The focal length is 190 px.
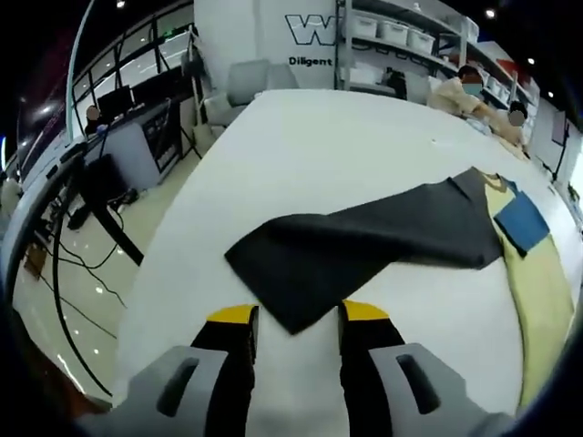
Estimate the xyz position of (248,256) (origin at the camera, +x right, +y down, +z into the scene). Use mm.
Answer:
(-38, 30, 150)

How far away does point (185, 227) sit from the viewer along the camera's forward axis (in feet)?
0.592

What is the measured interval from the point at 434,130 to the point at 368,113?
217 millimetres

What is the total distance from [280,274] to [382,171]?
0.648 ft

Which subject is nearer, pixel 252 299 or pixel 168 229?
pixel 252 299

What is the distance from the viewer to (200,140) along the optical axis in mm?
2031

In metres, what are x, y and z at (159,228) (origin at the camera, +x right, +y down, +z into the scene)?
(-0.153, 0.012, 0.179)

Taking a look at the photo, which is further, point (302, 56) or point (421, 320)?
point (302, 56)

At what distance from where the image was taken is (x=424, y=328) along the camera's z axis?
4.08 inches

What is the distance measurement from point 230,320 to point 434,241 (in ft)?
0.579

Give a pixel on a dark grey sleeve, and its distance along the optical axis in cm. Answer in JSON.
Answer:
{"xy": [364, 250], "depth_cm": 14.8}

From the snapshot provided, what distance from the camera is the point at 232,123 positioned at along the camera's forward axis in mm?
408

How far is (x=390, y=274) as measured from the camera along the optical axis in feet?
0.457

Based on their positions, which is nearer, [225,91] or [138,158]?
[138,158]

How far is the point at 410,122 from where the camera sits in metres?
0.444

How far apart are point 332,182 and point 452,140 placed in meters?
0.469

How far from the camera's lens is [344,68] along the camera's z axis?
142.8 centimetres

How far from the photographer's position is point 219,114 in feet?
5.502
